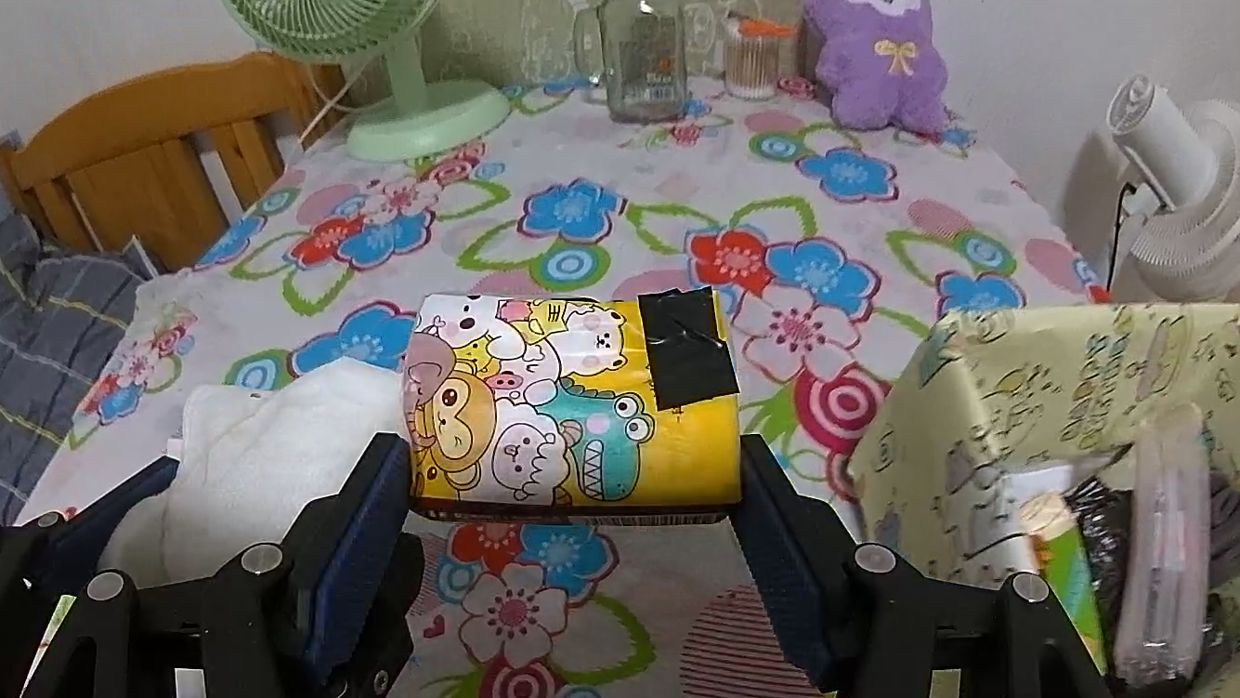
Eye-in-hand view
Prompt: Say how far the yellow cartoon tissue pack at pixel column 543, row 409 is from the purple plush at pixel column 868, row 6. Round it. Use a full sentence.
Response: distance from the yellow cartoon tissue pack at pixel column 543, row 409 to the purple plush at pixel column 868, row 6 is roughly 51 centimeters

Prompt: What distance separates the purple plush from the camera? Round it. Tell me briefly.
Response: The purple plush is at a depth of 42 centimeters.

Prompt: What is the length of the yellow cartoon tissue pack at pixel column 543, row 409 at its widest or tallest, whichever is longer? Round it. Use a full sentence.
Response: Physically, the yellow cartoon tissue pack at pixel column 543, row 409 is about 7 centimeters in length.

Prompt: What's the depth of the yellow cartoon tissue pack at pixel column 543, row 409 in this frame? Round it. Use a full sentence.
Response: The camera is separated from the yellow cartoon tissue pack at pixel column 543, row 409 by 11 centimeters.

